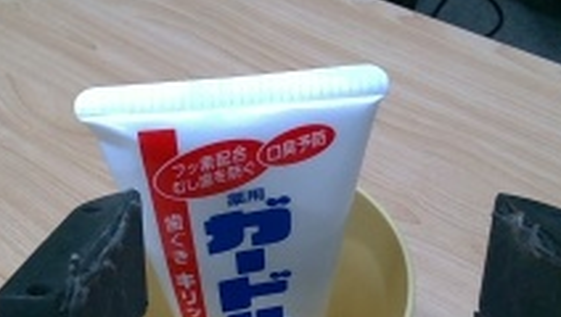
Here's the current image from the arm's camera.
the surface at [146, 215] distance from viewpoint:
0.13 m
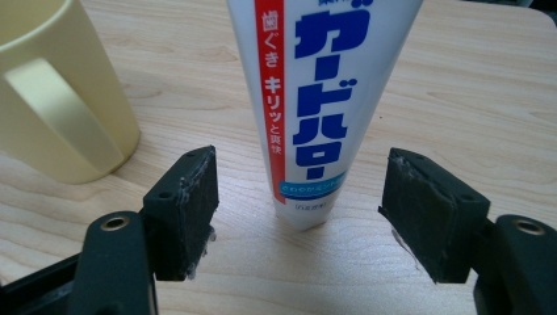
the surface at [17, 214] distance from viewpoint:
0.18 m
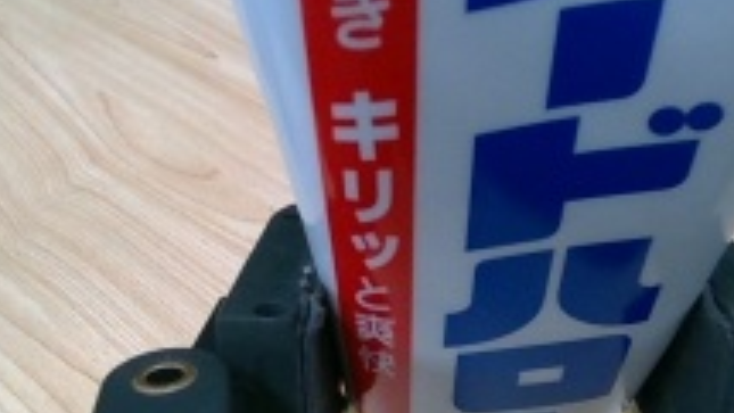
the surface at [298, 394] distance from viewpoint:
0.07 m
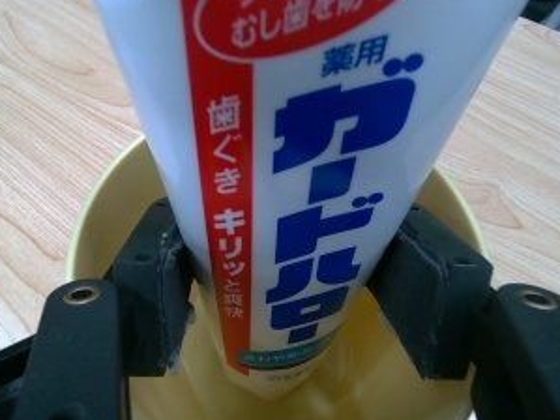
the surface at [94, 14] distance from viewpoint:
0.28 m
